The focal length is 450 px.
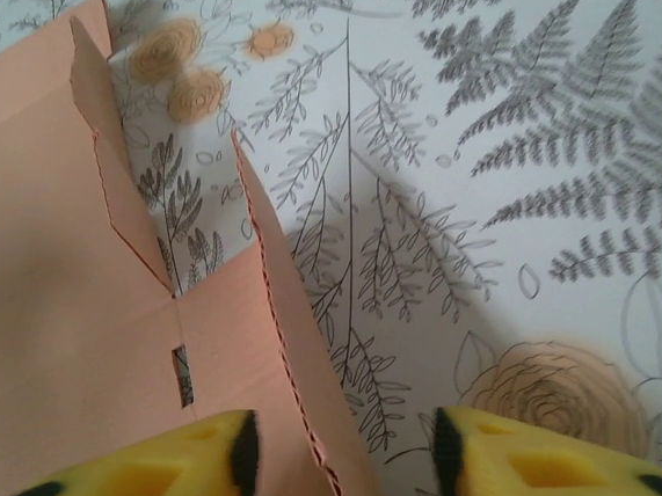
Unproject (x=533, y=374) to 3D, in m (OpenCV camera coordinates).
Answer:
(0.050, 0.031, 0.110)

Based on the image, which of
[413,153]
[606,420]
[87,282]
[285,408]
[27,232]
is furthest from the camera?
[27,232]

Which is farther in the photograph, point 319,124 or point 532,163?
point 319,124

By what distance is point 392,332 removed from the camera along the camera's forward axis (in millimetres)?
125

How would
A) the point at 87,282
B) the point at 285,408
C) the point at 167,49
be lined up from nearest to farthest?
the point at 285,408, the point at 87,282, the point at 167,49

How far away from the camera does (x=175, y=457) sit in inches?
2.73

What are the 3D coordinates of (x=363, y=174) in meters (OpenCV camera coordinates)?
(0.011, -0.024, 0.150)

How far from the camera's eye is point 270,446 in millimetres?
121

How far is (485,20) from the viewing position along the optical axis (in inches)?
6.35

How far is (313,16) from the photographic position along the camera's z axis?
0.625ft

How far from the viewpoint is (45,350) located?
0.160 meters

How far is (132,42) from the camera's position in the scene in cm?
22.4

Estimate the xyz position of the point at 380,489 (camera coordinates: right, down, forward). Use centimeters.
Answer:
(1.2, 6.0, 10.9)

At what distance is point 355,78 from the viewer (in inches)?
6.64

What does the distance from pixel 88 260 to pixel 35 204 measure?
4.8cm

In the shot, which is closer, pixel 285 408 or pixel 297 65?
pixel 285 408

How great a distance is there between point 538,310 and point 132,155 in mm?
164

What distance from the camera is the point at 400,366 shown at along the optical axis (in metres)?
0.120

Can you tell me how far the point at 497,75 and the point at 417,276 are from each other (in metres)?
0.075

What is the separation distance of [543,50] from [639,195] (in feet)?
0.197

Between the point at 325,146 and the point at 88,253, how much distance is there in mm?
98

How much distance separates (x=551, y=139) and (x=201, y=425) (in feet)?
0.402

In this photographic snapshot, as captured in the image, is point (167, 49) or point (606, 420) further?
point (167, 49)
